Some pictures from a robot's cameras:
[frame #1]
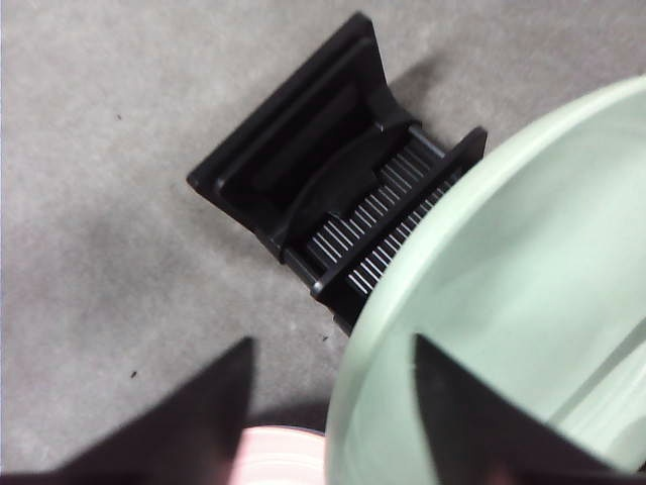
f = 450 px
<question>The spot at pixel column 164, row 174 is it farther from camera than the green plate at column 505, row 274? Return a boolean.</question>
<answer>true</answer>
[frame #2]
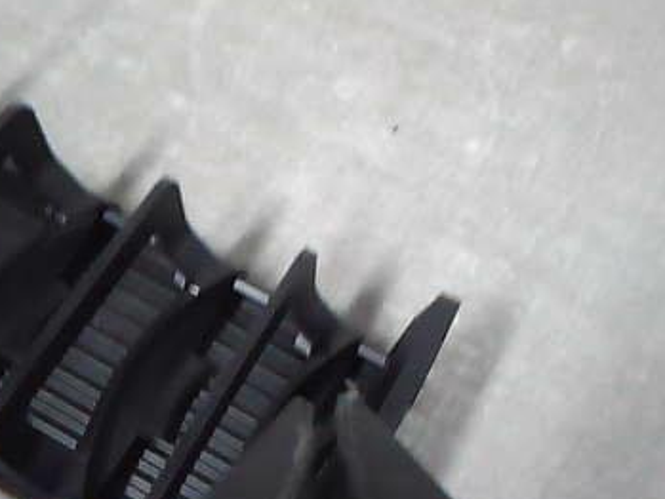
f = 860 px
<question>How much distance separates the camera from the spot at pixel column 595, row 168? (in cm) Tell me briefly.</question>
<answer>41.3 centimeters or so.</answer>
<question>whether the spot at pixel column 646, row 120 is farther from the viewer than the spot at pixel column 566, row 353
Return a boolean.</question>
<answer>true</answer>
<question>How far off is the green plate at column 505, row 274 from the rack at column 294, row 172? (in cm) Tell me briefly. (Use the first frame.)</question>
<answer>Just about 12.9 centimeters.</answer>
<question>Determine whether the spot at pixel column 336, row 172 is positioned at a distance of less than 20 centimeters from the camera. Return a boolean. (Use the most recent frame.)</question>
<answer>false</answer>
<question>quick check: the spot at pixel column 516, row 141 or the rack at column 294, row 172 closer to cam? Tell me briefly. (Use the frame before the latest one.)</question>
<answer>The spot at pixel column 516, row 141 sits closer.</answer>
